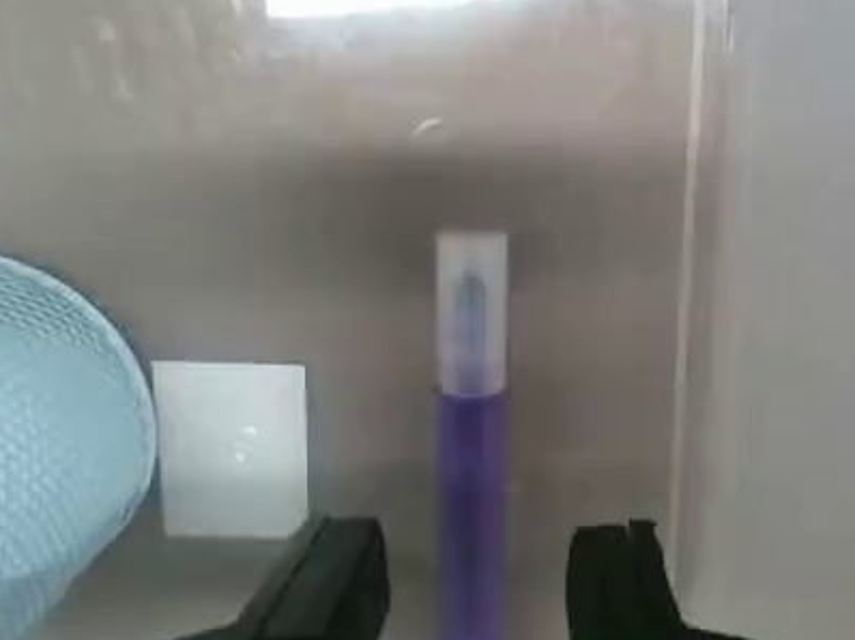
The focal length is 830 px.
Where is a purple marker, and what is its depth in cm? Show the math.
Pixel: (469, 503)
Edges: (439, 482), (505, 482)
Apparent size = 505 - 439 = 66 px
True size ≈ 1.6 cm
Distance = focal length * true size / apparent size = 830 * 1.6 / 66 = 20.1 cm
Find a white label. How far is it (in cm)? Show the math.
Pixel: (230, 449)
Edges: (160, 451), (306, 451)
Apparent size = 306 - 160 = 146 px
True size ≈ 3.5 cm
Distance = focal length * true size / apparent size = 830 * 3.5 / 146 = 19.9 cm
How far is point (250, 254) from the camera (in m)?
0.188
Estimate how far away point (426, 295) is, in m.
0.193
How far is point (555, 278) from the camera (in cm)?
19.4
